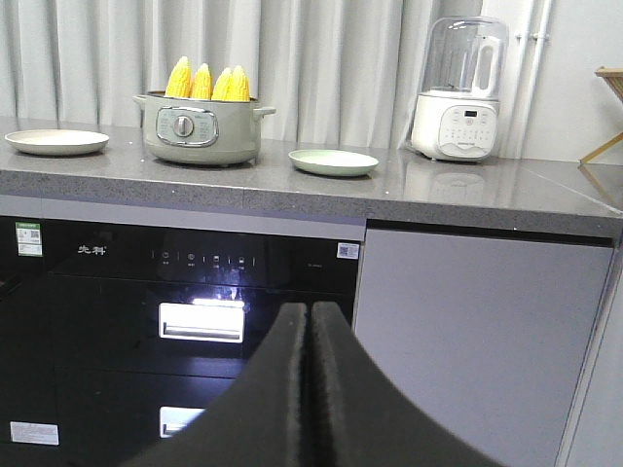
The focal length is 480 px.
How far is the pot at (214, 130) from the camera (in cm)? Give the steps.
Real size ≈ 23.8 cm
Endpoints: (143, 124), (260, 134)
Apparent size = √((260 − 143)² + (134 − 124)²) = 117 px
Depth = focal length × real size ÷ apparent size = 480 × 23.8 ÷ 117 = 97.6 cm
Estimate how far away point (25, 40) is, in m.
1.393
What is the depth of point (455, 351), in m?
0.961
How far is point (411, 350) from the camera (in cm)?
96.2
